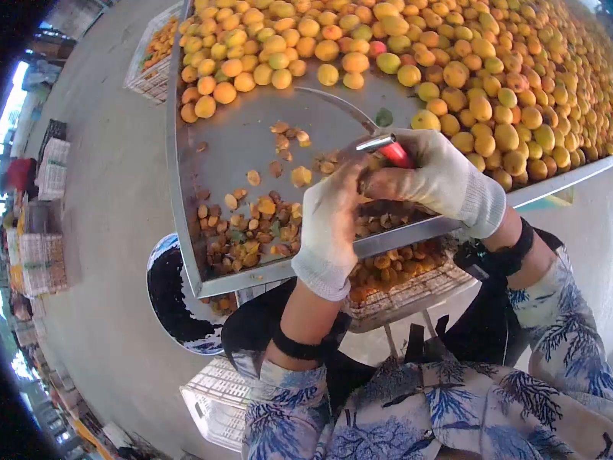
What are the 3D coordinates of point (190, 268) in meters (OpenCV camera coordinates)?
(-0.202, 0.066, 0.368)

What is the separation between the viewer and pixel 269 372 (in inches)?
9.39

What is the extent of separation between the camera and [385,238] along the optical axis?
30.6 centimetres

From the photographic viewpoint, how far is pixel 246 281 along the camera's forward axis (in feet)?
1.131

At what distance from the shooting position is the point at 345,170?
0.580ft

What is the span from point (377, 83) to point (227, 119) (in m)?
0.294

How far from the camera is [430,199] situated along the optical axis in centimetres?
16.9

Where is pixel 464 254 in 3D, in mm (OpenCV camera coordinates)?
(187, 31, 234)

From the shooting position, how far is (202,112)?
1.273 ft

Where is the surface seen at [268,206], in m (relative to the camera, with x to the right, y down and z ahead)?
(-0.064, -0.038, 0.383)

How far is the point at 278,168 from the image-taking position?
0.381 meters

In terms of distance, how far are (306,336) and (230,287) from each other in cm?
17.3

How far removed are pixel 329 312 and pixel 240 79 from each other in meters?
0.427

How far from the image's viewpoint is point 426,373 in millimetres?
257

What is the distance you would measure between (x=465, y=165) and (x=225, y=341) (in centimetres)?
37.1

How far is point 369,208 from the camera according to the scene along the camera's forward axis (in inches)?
13.37

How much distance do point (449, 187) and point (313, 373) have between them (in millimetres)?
244
